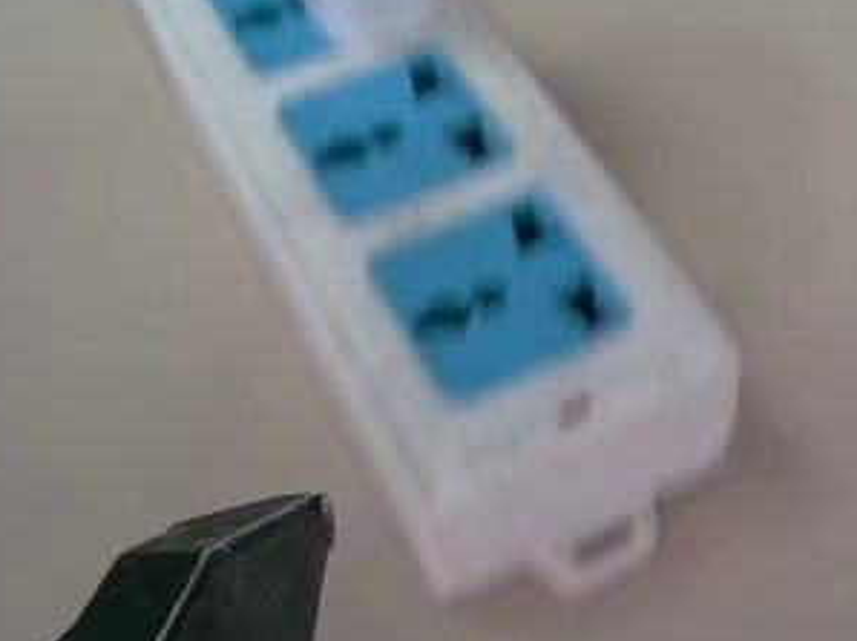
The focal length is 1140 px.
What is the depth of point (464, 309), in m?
0.182
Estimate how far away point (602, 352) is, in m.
0.177
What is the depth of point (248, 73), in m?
0.208
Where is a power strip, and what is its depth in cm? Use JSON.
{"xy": [530, 372], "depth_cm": 17.4}
